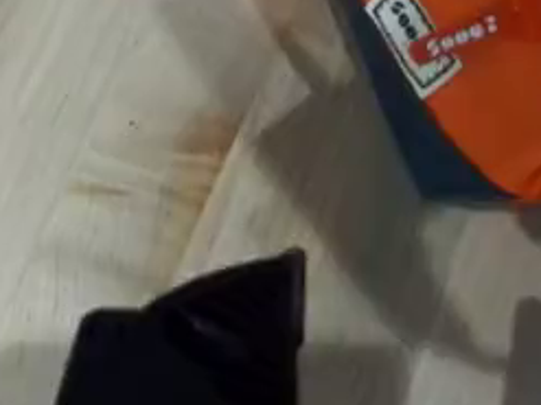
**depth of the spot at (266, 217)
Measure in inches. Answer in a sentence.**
The distance from the camera to the spot at (266, 217) is 11.3 inches.

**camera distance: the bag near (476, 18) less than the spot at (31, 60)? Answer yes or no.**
Yes

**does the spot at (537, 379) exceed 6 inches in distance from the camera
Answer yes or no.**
Yes

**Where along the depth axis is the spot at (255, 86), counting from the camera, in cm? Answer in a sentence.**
The spot at (255, 86) sits 30.4 centimeters from the camera.

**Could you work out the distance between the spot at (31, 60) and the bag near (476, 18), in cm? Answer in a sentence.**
A straight line from the spot at (31, 60) to the bag near (476, 18) would be 15.9 centimeters long.

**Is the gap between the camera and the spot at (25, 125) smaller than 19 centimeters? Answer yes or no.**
No

